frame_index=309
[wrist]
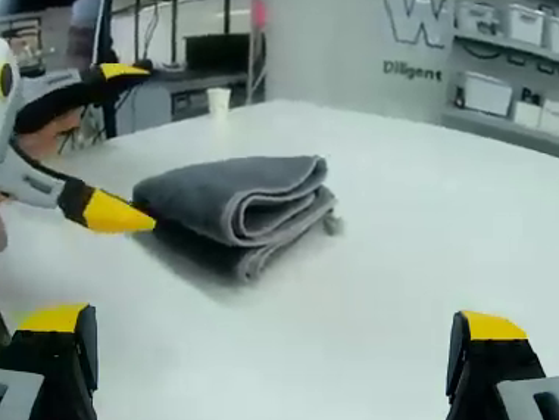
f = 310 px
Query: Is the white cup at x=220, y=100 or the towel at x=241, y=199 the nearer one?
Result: towel
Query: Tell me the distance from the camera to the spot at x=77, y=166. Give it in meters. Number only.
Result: 0.495
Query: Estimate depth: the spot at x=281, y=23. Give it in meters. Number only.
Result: 2.650
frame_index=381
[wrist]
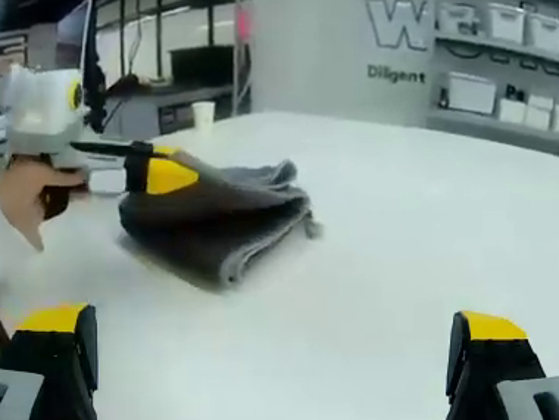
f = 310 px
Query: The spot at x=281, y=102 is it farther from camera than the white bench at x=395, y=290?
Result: Yes.
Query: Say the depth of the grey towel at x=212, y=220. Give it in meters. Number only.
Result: 0.340
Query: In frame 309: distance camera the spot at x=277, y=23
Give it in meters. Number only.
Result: 2.672
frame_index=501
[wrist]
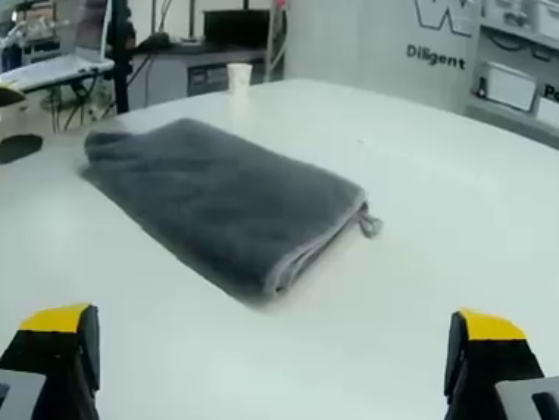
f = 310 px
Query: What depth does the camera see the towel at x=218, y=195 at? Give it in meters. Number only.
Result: 0.299
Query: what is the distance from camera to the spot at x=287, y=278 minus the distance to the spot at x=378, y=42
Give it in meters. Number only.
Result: -2.134
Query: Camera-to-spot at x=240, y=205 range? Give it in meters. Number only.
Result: 0.285
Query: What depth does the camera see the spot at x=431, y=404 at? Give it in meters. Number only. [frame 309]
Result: 0.165
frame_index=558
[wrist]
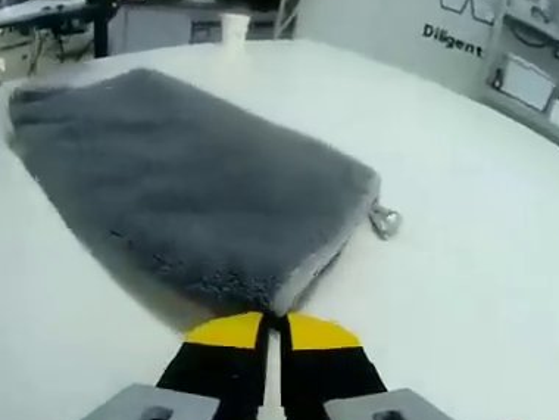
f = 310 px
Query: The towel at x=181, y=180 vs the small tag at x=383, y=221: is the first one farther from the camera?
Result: No.
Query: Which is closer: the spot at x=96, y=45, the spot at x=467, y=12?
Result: spot at x=96, y=45
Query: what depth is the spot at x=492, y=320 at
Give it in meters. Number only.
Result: 0.173
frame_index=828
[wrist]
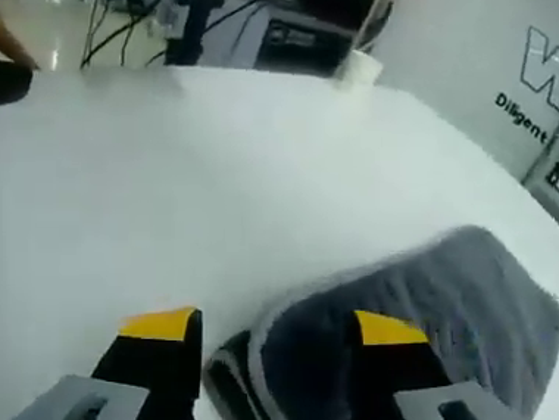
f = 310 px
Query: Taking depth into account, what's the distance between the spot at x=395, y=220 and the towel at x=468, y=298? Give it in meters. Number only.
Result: 0.117
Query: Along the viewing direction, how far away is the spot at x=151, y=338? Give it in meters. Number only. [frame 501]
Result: 0.189
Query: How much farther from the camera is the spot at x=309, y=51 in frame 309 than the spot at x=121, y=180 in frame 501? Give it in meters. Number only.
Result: 2.357
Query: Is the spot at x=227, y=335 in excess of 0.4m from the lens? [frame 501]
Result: No.
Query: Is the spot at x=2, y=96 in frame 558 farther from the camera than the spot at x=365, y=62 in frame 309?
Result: No.
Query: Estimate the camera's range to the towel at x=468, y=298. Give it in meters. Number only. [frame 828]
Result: 0.210
